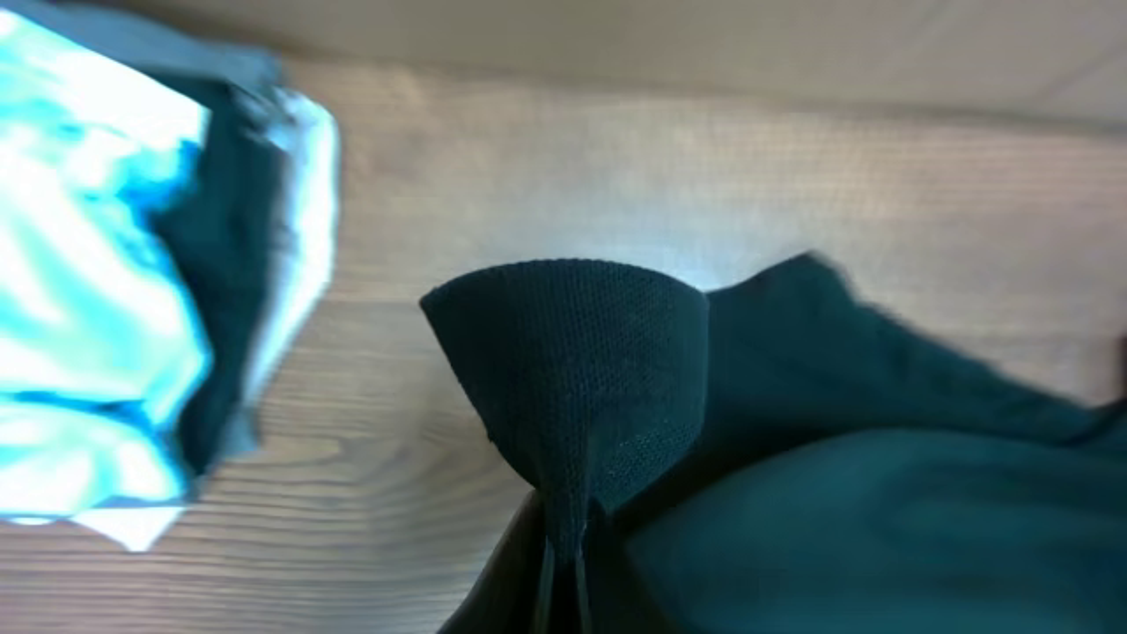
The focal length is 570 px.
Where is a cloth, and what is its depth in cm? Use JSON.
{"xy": [823, 372], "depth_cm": 33.9}
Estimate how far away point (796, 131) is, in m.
0.410
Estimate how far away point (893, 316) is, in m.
0.393
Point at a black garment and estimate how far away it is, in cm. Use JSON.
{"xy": [213, 229], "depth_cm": 26.9}
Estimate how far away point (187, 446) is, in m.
0.264
